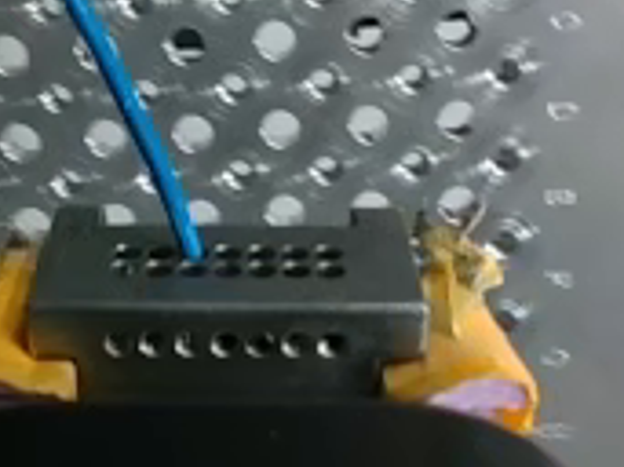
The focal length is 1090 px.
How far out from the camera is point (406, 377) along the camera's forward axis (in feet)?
0.406

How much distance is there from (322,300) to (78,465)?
45mm

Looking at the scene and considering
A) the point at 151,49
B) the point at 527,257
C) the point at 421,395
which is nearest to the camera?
the point at 421,395

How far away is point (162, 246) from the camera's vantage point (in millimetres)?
129

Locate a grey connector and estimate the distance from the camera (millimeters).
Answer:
(220, 297), 122 millimeters

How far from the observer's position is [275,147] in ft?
0.832

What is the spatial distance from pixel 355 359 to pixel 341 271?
1.0 centimetres

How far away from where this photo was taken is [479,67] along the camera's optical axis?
25.0 centimetres

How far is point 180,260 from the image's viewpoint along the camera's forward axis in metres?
0.127

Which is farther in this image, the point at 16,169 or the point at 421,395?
the point at 16,169

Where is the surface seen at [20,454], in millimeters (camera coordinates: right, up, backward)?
(-23, -17, -83)

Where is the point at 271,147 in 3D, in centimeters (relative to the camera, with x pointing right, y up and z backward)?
(-0.9, 2.0, -25.3)

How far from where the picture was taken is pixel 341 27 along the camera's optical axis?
0.803 feet

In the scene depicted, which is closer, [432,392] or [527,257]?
[432,392]

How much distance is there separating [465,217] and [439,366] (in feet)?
0.460

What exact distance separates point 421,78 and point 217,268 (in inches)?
5.36

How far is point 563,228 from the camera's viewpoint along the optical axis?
26.4 centimetres

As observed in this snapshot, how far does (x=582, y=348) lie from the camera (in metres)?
0.275
